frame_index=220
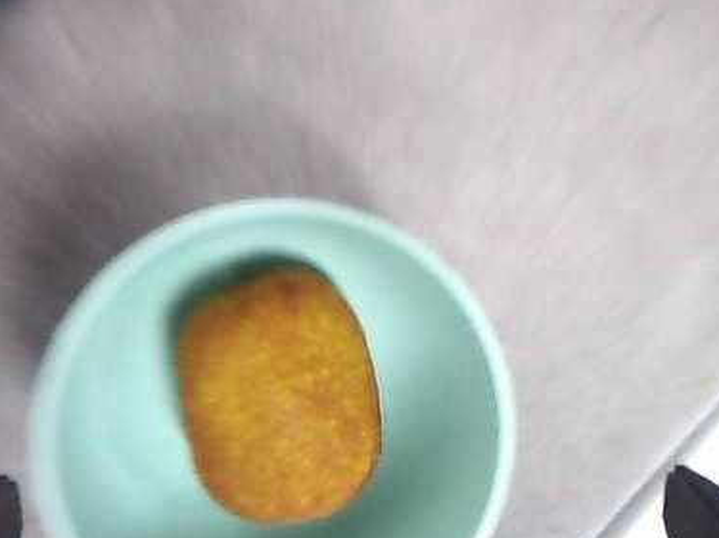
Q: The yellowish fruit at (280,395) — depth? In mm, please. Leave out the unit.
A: 231
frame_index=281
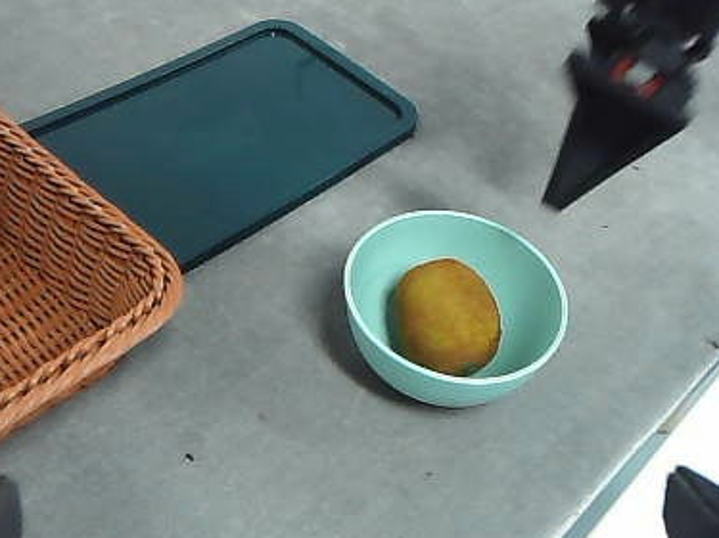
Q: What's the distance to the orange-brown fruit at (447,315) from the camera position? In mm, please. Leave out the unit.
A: 466
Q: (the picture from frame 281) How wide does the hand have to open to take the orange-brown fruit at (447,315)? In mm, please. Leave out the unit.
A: 56
